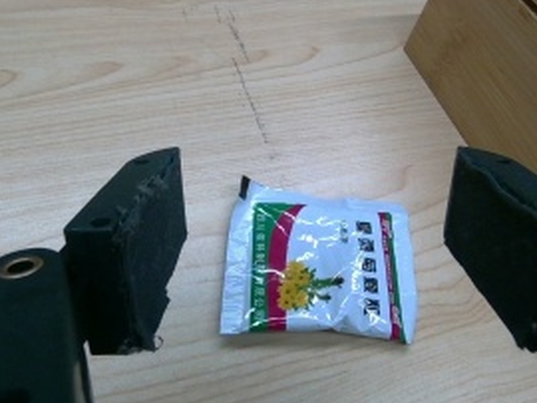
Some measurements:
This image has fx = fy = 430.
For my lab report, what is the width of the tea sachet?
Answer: Roughly 8.1 cm.
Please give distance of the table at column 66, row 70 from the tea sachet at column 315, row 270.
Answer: Roughly 16.4 cm.
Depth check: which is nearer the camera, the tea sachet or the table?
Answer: The tea sachet.
